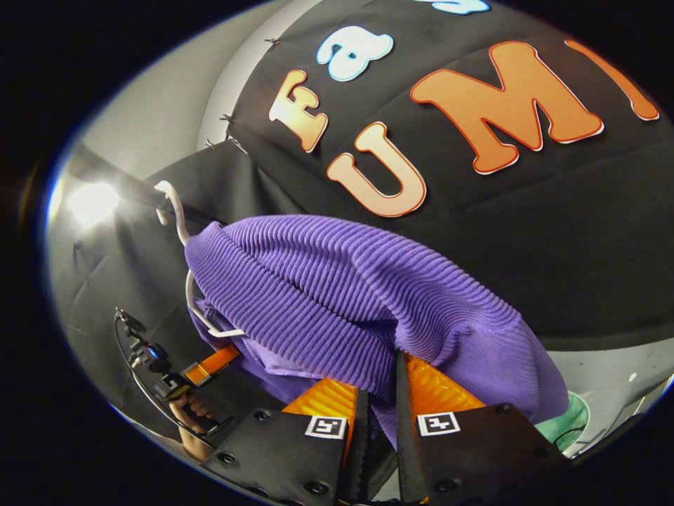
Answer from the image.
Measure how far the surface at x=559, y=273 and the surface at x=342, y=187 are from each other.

823 millimetres.

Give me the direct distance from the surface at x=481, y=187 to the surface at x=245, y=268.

582 millimetres.

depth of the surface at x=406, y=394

84 millimetres.

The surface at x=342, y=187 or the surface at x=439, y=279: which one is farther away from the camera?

The surface at x=342, y=187.

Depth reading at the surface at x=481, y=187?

472 millimetres.

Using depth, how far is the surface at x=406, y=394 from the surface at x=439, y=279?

67 millimetres.

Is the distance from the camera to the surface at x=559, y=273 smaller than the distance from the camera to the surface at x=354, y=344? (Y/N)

N.

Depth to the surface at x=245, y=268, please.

126 millimetres.

